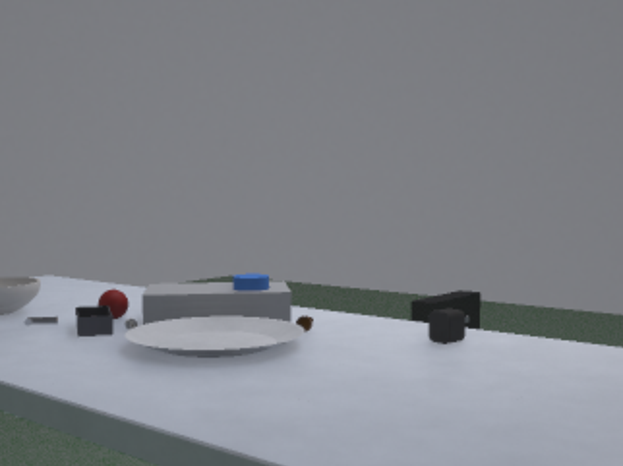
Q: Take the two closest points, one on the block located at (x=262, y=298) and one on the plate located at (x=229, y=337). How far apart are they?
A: 0.3 inches.
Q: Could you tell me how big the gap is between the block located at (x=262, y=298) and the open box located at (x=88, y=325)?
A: 1.5 inches.
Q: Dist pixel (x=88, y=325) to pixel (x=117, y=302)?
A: 4.1 inches.
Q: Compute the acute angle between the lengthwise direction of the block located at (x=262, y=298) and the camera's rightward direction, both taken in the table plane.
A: 6 degrees.
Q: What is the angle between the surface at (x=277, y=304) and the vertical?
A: 0 degrees.
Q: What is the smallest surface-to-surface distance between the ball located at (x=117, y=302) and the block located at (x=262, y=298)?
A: 1.0 inches.
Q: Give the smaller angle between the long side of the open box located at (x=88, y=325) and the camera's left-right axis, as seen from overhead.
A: 73 degrees.
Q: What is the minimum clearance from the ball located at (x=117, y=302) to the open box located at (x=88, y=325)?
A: 0.4 inches.
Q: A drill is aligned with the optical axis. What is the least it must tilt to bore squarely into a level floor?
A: 86 degrees.
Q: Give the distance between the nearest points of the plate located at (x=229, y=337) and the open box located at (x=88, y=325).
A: 1.8 inches.
